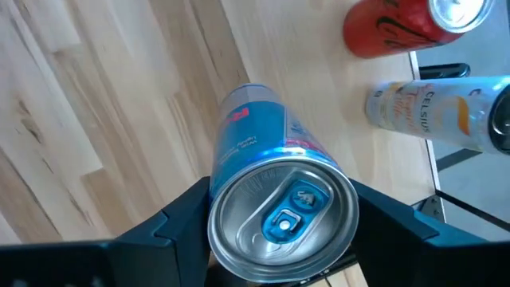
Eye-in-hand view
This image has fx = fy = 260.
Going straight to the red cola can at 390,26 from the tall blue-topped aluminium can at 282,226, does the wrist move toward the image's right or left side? Right.
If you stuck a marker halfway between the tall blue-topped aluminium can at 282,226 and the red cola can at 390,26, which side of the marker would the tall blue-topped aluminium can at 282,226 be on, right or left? Left.
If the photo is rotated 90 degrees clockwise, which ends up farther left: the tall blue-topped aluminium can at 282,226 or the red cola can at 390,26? The tall blue-topped aluminium can.
